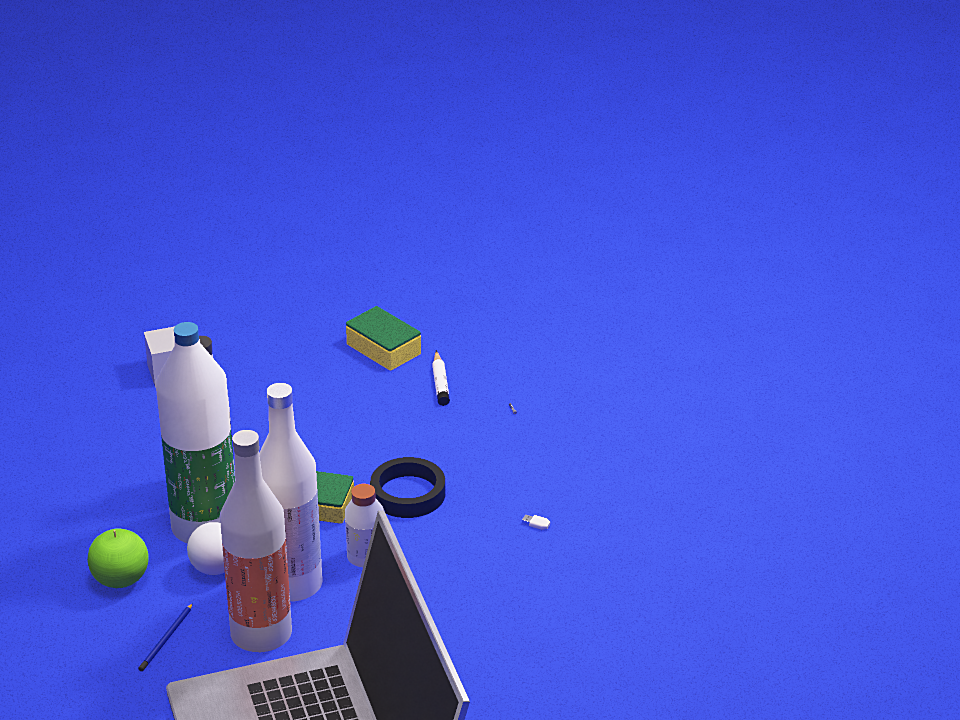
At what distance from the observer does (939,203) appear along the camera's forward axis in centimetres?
353.1

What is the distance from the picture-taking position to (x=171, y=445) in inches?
108.75

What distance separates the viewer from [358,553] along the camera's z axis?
2798mm

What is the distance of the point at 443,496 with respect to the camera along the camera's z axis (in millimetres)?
2913

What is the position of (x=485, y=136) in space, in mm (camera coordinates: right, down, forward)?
(9, -377, 3711)

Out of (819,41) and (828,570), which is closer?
(828,570)

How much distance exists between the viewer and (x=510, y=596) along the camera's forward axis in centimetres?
276.4

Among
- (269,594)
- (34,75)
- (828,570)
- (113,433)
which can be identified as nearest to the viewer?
(269,594)

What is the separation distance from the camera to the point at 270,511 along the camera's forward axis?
258.1 centimetres

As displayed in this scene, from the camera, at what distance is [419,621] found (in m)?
2.440

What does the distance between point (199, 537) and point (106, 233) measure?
33.48 inches

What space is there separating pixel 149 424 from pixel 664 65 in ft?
4.323

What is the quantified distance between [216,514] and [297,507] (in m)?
0.191

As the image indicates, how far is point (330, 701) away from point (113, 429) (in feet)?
2.102

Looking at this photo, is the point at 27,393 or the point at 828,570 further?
the point at 27,393

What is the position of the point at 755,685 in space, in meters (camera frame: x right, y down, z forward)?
(0.330, 0.390, 2.633)

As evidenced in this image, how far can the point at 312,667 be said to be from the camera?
2643 mm
